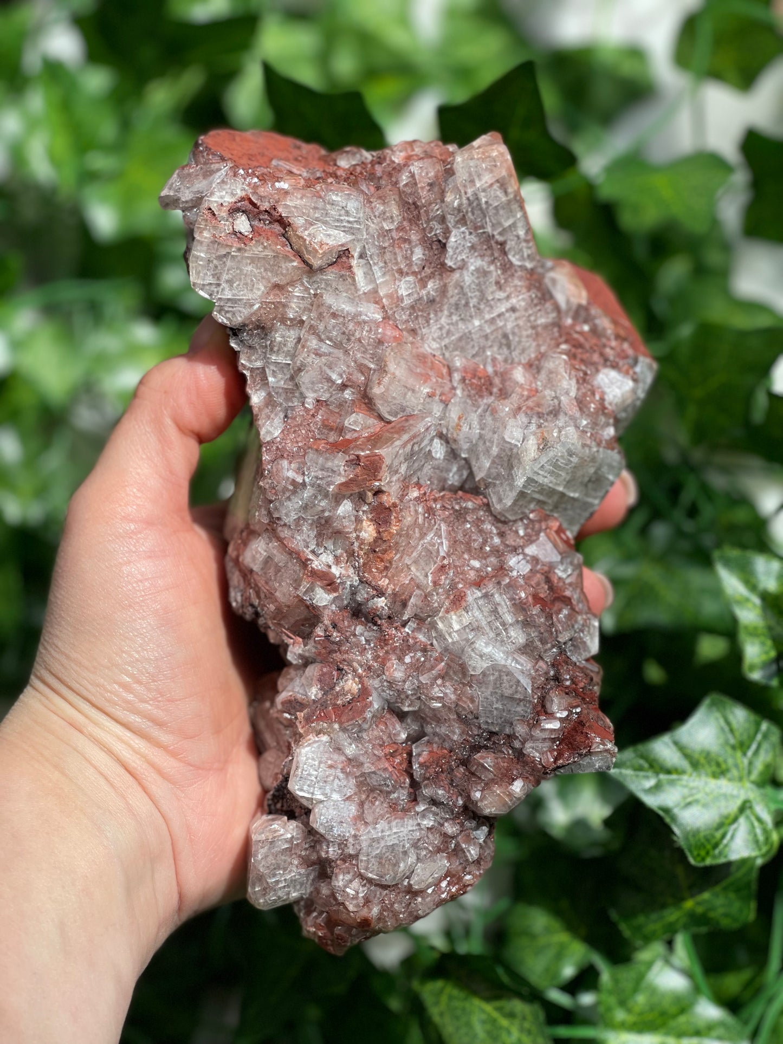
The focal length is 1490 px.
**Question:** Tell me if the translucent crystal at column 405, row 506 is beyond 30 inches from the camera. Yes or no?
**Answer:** no

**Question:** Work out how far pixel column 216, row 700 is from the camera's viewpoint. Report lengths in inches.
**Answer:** 14.2 inches

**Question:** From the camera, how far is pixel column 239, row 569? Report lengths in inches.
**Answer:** 13.8 inches

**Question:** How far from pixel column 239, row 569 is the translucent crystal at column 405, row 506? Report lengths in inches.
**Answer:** 1.7 inches

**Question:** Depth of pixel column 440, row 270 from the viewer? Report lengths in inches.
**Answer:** 13.9 inches

